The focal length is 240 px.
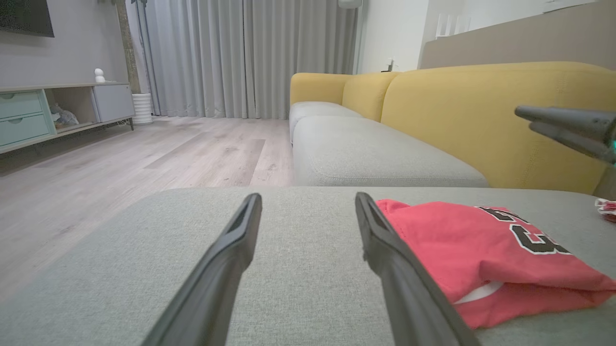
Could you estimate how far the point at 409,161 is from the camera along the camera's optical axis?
70.6 centimetres

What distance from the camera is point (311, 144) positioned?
2.968 feet

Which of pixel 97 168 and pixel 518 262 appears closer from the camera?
pixel 518 262

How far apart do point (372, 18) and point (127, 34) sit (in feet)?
9.141

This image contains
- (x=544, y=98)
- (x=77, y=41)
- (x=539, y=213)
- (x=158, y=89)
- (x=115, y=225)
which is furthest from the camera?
(x=158, y=89)

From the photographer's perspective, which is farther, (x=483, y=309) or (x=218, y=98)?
(x=218, y=98)

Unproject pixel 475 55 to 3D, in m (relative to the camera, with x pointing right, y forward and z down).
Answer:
(0.856, 1.166, -0.659)

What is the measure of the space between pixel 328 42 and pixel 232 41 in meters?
1.362

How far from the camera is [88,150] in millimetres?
1818

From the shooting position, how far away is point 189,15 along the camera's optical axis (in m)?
3.050

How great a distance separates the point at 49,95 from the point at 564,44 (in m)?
3.246

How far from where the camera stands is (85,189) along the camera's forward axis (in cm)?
120.0

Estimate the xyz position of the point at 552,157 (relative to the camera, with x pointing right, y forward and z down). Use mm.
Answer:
(656, 601, -68)

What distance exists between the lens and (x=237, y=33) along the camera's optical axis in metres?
3.191

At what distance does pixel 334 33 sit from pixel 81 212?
352.1 cm

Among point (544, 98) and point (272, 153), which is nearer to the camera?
point (544, 98)

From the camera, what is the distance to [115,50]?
100.71 inches

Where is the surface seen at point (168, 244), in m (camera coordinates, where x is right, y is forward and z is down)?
(-0.172, 0.286, 0.076)

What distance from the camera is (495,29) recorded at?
1.038 m

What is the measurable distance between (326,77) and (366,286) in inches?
110.20

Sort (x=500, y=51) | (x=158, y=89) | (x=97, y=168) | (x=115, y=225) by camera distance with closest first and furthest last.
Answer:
(x=115, y=225)
(x=500, y=51)
(x=97, y=168)
(x=158, y=89)

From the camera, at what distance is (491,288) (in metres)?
0.212

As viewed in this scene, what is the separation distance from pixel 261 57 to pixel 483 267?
12.281 ft
